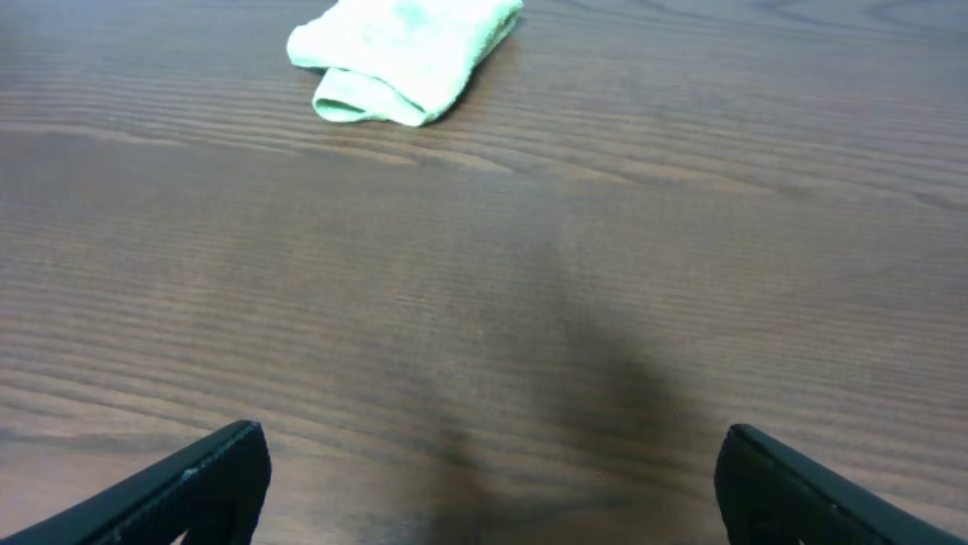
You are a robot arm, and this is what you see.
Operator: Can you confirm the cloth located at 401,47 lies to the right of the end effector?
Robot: No.
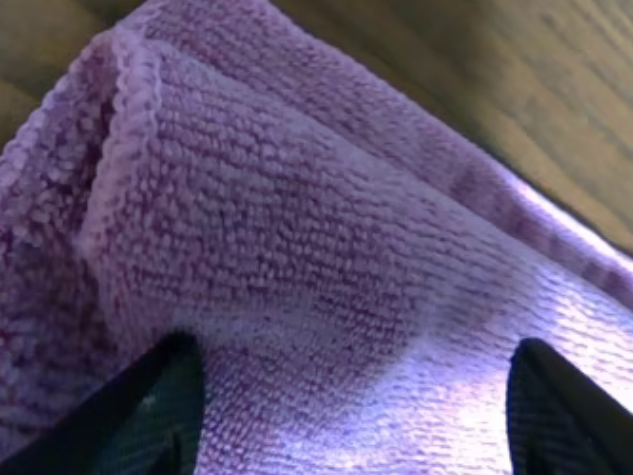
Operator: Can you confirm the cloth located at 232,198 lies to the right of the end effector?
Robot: No.
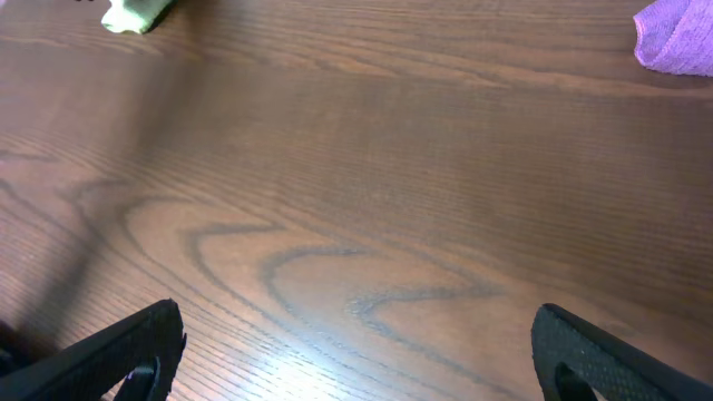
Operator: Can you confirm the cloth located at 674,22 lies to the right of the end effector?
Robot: Yes.
